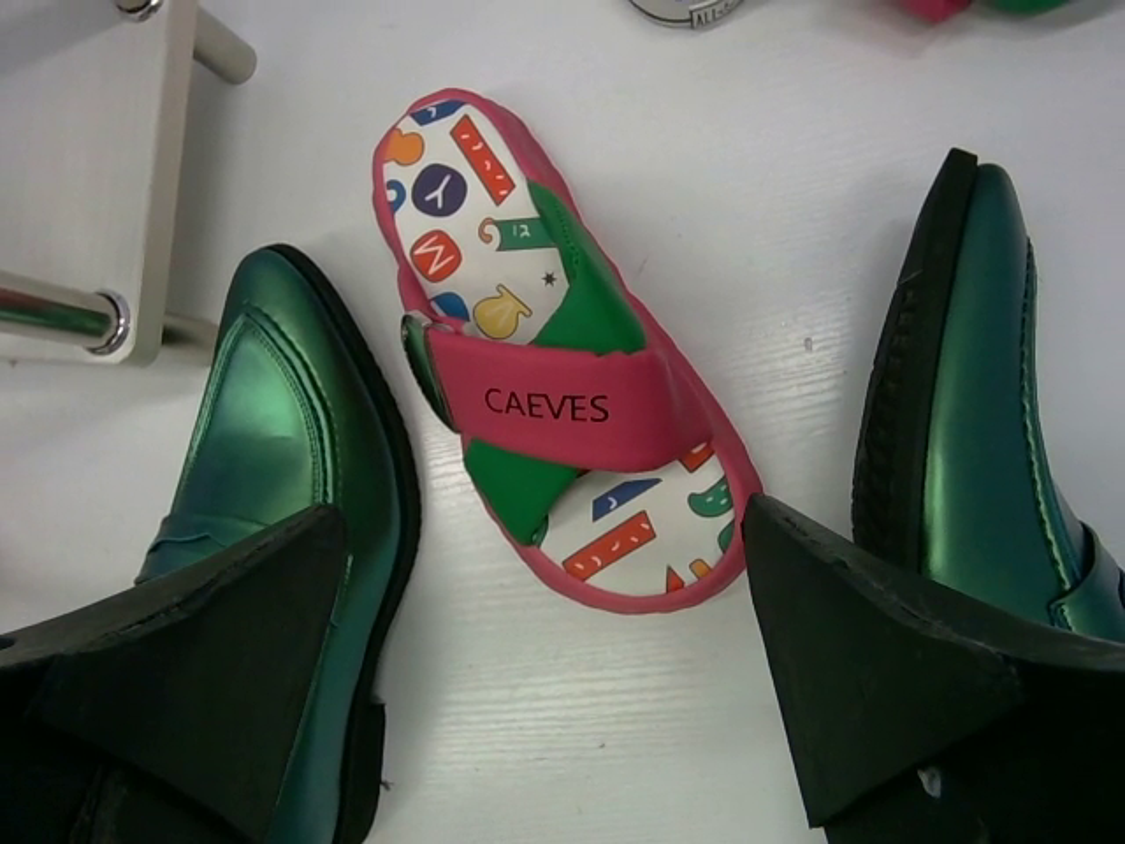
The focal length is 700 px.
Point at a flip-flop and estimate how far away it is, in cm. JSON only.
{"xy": [610, 466], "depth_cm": 24.2}
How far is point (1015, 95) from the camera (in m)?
0.286
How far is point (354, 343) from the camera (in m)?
0.329
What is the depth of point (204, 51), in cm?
35.5
